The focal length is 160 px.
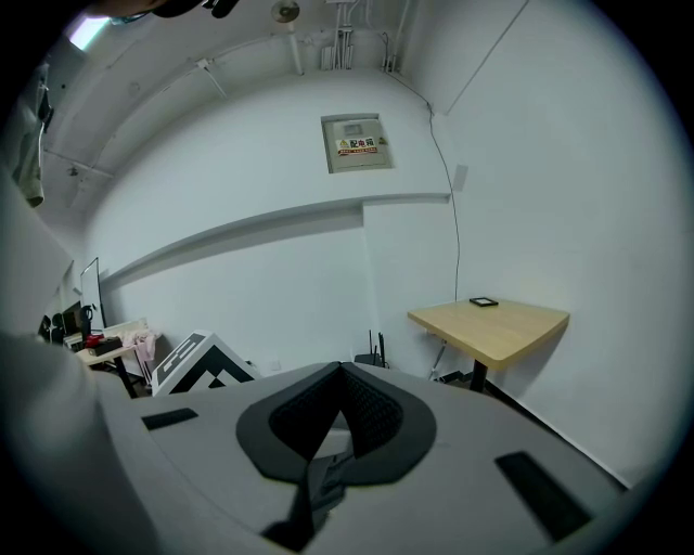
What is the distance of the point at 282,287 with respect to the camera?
1031 millimetres

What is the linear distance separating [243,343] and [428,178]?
1.74 metres

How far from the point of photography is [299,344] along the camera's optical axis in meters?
1.05

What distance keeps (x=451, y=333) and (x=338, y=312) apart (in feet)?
2.25

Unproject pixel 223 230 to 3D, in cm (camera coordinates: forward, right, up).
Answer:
(94.3, -83.9, 32.2)

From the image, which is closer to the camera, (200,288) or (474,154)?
(474,154)

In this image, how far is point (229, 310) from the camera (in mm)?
1015

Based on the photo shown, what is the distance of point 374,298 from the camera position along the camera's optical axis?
3.393 ft

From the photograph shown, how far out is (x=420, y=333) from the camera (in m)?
1.00

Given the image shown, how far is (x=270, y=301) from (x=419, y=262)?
1.01m

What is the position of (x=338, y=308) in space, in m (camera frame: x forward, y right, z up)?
(1.056, -0.053, -0.202)

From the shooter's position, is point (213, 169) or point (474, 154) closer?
point (474, 154)

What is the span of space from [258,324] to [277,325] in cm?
13.7

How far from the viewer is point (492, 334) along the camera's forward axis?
0.43 metres

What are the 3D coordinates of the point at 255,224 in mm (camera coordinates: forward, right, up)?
(1008, -626, 360)

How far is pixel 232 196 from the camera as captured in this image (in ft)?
2.86

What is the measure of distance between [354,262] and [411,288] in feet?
1.33

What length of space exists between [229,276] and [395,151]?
4.722ft

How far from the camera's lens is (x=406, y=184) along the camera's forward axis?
0.94 metres

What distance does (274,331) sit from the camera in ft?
3.40
